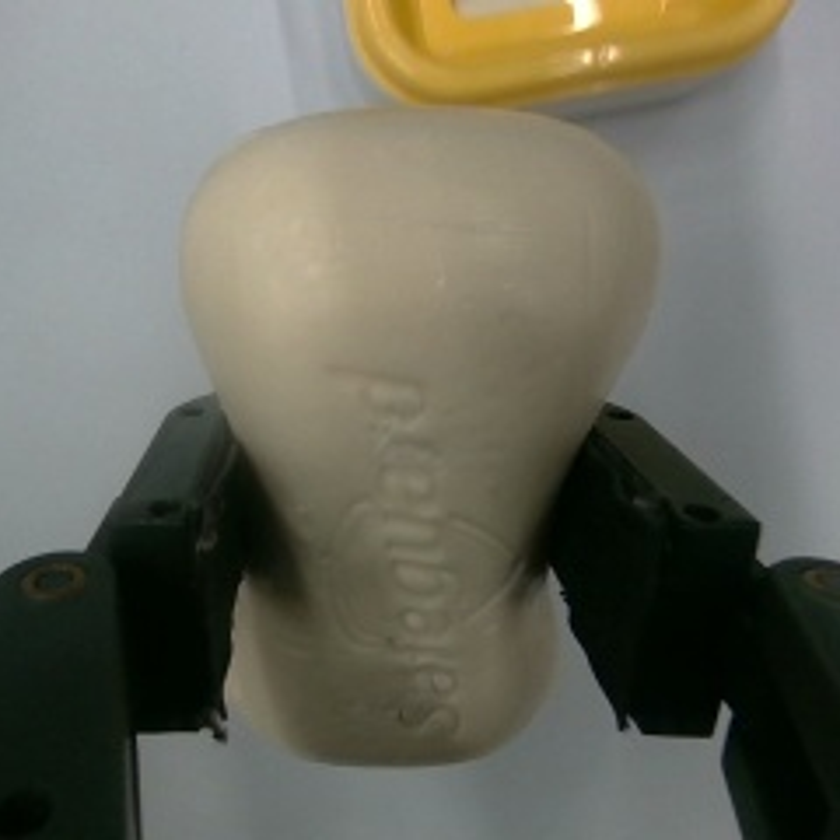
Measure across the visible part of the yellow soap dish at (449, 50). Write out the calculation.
Actual size ≈ 8.2 cm
Edge pixels: (355, 52), (750, 52)
Apparent size = 750 - 355 = 395 px
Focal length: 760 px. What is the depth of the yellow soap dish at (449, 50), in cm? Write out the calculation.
Depth = focal length * actual size / apparent size = 760 * 8.2 / 395 = 15.8 cm
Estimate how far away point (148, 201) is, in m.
0.192
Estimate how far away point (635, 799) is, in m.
0.210
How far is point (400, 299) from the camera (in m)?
0.069
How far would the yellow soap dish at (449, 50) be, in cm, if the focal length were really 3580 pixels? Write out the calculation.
Depth = focal length * actual size / apparent size = 3580 * 8.2 / 395 = 74.3 cm
